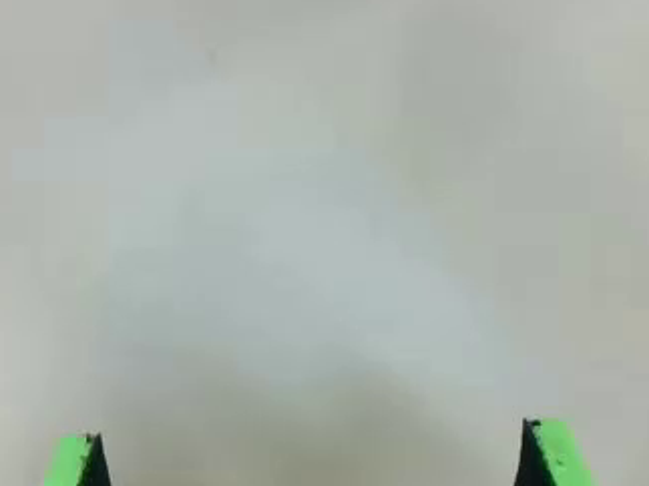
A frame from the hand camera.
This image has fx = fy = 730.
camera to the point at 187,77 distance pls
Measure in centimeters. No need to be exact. 25
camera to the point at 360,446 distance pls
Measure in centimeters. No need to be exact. 25
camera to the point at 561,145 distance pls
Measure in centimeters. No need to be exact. 28
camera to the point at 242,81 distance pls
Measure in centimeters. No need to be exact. 26
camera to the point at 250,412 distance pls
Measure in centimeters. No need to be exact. 24
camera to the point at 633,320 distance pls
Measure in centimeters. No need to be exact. 28
